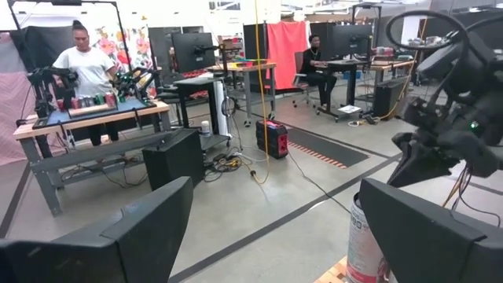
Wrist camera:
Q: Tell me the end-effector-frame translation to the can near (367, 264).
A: 14.8 cm right / 22.3 cm down / 17.8 cm forward
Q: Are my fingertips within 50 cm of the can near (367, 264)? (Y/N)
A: Y
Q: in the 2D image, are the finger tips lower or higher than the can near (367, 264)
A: higher
